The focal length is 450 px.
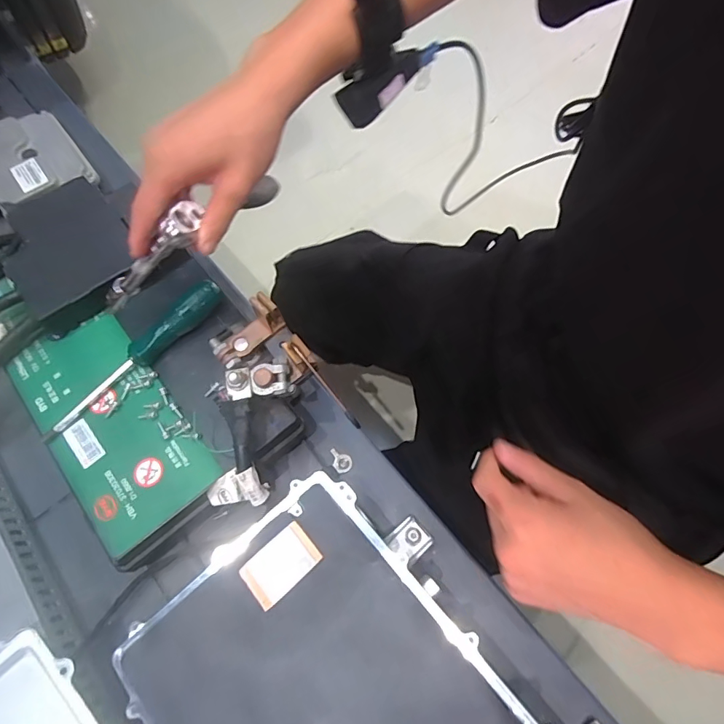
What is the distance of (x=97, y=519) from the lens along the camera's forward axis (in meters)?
0.359

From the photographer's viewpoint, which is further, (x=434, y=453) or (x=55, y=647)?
(x=434, y=453)

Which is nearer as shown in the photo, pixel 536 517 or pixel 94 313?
pixel 536 517

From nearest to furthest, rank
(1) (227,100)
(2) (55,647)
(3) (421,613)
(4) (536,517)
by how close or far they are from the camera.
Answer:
(4) (536,517) → (1) (227,100) → (3) (421,613) → (2) (55,647)

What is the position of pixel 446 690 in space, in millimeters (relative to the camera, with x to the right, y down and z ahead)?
(56, 218, 297)

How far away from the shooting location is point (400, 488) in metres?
0.422

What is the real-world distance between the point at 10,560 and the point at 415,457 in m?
0.402

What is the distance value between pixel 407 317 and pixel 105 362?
1.042ft

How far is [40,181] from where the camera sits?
54.6 centimetres

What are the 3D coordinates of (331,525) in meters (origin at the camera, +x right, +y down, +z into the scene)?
(-0.023, 0.123, 0.338)

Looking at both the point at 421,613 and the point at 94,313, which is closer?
the point at 421,613

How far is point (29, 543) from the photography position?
0.403m

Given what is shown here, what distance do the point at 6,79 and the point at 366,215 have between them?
2.069 feet

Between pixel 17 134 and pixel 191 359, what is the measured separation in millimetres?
443

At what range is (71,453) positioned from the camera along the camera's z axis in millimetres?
383

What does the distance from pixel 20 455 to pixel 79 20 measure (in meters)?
0.976

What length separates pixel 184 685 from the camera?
0.990 ft

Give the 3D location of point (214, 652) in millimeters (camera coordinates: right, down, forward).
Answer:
(-101, 199, 307)

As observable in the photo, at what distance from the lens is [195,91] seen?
126.4 centimetres

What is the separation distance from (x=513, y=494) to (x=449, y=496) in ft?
0.870

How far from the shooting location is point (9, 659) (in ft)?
1.031

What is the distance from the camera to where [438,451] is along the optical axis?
0.517 metres

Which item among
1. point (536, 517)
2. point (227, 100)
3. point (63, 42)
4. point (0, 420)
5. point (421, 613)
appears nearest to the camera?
point (536, 517)
